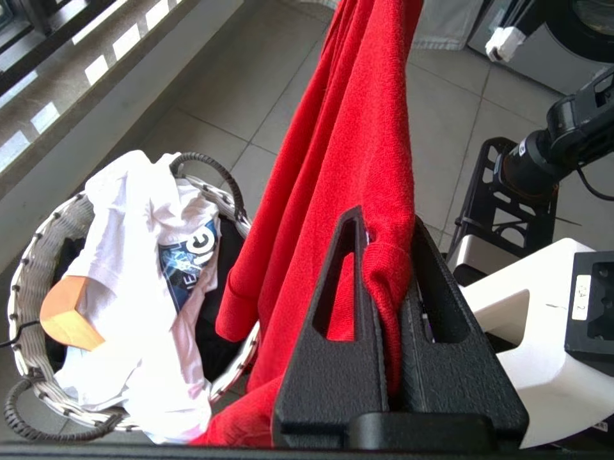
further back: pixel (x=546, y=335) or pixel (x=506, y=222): pixel (x=506, y=222)
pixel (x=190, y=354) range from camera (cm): 61.7
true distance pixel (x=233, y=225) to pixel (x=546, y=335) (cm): 52.3
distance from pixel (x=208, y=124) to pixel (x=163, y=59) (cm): 19.9
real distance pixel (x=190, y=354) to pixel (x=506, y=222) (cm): 53.1
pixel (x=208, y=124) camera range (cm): 119.6
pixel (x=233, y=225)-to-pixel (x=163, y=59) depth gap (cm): 33.9
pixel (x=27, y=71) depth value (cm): 80.8
